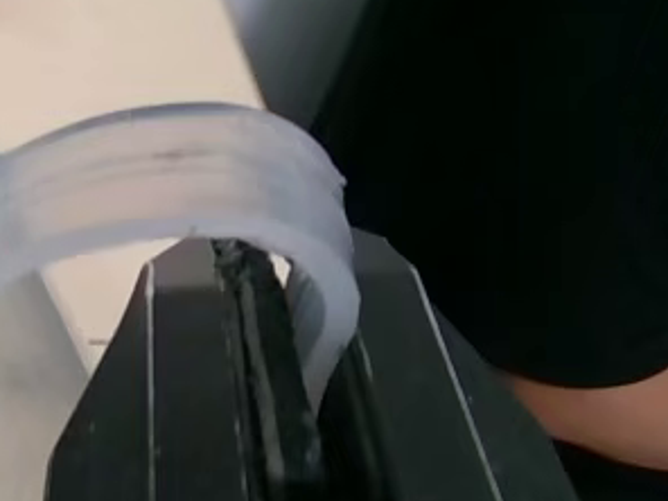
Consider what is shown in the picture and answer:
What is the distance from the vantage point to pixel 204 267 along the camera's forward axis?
2.95 inches

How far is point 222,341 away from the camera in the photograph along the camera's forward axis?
68 millimetres

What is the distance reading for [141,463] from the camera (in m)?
0.059

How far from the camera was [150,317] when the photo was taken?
69 millimetres

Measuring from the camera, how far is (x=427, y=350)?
69mm

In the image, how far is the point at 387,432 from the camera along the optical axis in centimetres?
6.2

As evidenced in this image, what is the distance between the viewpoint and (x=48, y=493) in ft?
0.186

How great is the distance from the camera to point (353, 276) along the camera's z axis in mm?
71
